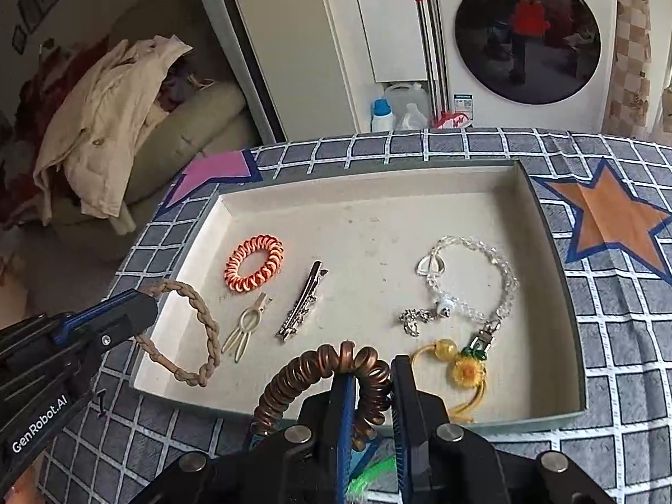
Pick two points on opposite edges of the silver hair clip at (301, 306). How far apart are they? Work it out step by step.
Real size: about 6.3 cm
Endpoints: (283, 341), (322, 267)
Size in pixels = sqrt((322 - 283)^2 + (341 - 267)^2) = 84 px
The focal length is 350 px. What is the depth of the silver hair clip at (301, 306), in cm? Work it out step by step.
Distance from the camera = focal length * real size / size in pixels = 350 * 6.3 / 84 = 26.2 cm
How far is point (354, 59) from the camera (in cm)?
93.7
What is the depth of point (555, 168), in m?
0.297
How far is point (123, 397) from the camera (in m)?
0.232
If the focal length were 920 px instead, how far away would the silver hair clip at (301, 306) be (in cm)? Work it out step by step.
Distance from the camera = focal length * real size / size in pixels = 920 * 6.3 / 84 = 69.0 cm
